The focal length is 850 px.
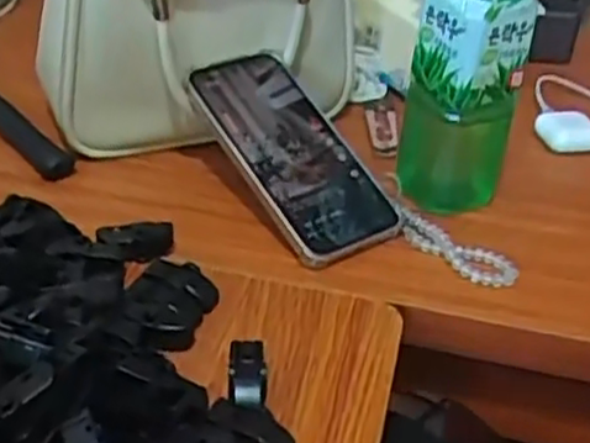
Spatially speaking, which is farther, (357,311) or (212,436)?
(357,311)

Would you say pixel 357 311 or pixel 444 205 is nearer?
pixel 357 311

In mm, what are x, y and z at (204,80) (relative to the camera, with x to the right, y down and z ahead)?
(-61, -95, 572)

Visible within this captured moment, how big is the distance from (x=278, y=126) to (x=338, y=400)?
205 mm

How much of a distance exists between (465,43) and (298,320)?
193 millimetres

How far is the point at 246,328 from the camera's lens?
469mm

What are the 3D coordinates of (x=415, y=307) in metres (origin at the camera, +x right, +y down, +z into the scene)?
(0.071, 0.051, 0.503)

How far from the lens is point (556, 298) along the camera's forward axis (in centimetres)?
51.6

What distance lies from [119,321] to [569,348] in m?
0.258

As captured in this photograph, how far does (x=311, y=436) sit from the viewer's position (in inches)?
16.60

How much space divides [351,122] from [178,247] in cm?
20.7

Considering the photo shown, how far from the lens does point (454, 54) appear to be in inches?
20.47

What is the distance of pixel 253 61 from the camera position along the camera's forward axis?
60.0cm

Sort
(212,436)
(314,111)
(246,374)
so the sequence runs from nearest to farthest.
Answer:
(212,436) < (246,374) < (314,111)

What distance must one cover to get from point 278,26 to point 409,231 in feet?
0.576

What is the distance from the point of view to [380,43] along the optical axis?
2.374 feet

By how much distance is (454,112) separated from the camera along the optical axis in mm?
536

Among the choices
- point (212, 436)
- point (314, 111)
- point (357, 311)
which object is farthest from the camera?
point (314, 111)

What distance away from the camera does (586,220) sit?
592mm

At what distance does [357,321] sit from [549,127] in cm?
26.9

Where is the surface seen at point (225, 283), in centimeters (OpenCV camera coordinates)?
(-4.2, 3.7, 50.6)

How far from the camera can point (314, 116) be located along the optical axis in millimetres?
586

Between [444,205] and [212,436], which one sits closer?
[212,436]
